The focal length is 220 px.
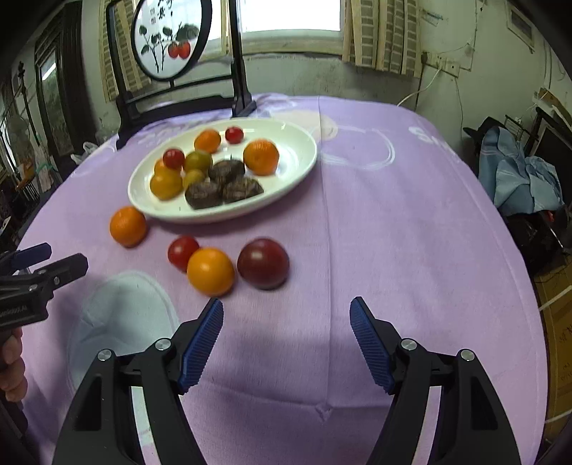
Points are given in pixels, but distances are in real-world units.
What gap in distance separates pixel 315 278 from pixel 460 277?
0.474 feet

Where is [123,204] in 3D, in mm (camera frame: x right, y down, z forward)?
(-241, -59, 255)

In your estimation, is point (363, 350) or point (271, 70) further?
point (271, 70)

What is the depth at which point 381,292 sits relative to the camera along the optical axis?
163 millimetres

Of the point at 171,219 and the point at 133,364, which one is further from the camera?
the point at 171,219

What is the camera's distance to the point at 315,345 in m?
0.143

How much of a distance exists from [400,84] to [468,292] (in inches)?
41.31

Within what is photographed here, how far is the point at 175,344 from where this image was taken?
0.240 feet

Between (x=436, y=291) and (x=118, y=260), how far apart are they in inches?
12.66

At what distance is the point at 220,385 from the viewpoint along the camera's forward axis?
12.5 cm

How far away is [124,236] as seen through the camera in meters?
0.186

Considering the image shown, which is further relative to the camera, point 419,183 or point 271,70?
point 271,70

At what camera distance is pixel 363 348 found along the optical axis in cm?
9.2

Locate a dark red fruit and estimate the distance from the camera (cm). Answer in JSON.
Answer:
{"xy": [264, 263], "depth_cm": 15.5}

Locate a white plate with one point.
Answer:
(297, 168)

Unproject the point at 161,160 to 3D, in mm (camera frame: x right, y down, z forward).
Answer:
(-169, -111, 245)

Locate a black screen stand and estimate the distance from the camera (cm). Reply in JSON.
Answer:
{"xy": [180, 108], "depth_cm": 41.3}

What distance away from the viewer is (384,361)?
6.8cm

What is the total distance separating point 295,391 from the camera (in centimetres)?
12.3

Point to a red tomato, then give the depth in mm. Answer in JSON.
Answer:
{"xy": [183, 252], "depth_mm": 174}

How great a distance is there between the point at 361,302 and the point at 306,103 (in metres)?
0.480
